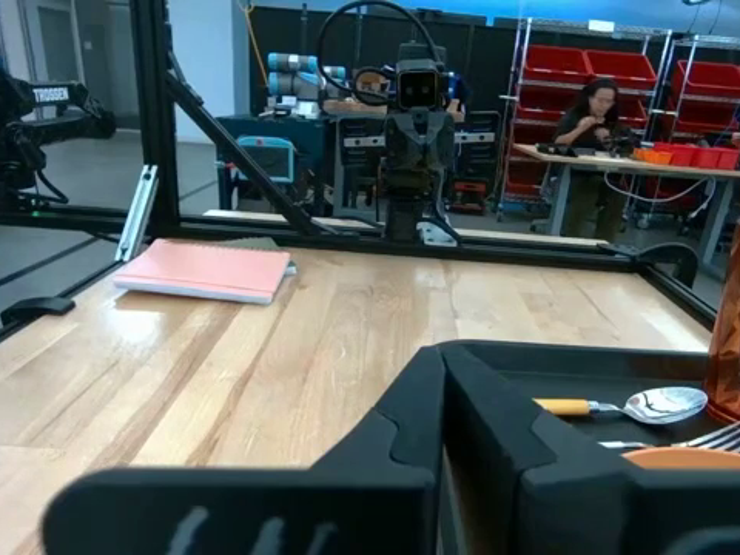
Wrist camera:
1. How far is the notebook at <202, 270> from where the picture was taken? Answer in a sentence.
The notebook at <202, 270> is at a depth of 0.6 m.
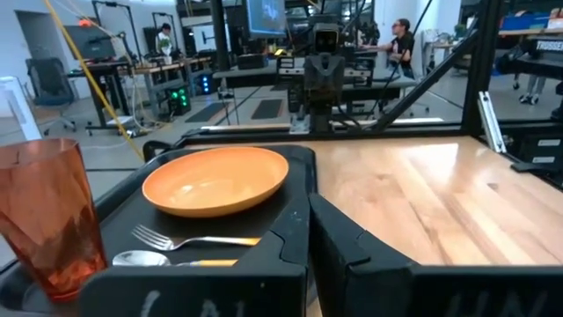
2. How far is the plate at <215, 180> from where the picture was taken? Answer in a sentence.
The plate at <215, 180> is at a depth of 0.6 m.
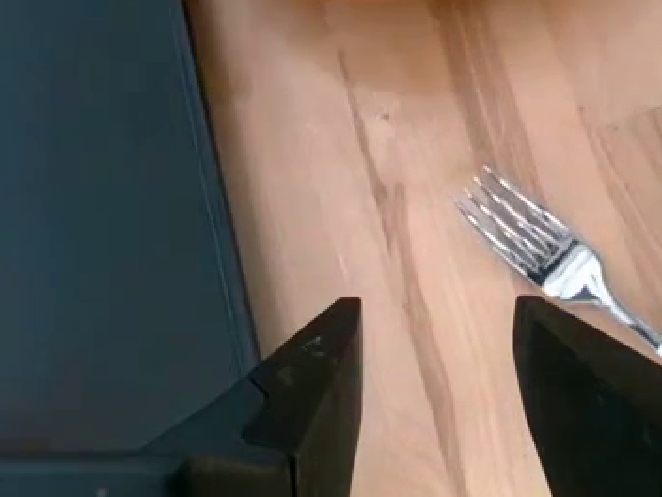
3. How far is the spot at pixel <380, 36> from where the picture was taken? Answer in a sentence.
The spot at pixel <380, 36> is at a depth of 0.3 m.
